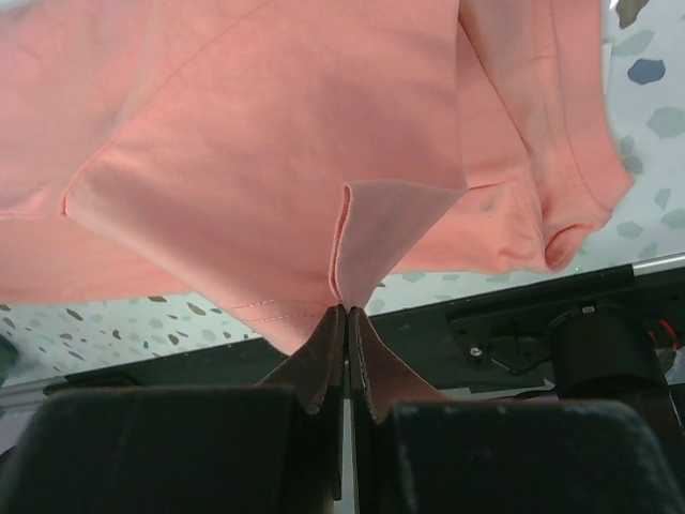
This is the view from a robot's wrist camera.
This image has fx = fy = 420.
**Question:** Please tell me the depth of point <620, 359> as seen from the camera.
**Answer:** Approximately 254 mm.

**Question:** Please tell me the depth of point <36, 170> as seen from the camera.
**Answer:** Approximately 291 mm.

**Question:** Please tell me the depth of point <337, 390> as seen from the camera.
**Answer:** Approximately 78 mm.

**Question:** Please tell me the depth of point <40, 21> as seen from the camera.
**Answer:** Approximately 234 mm.

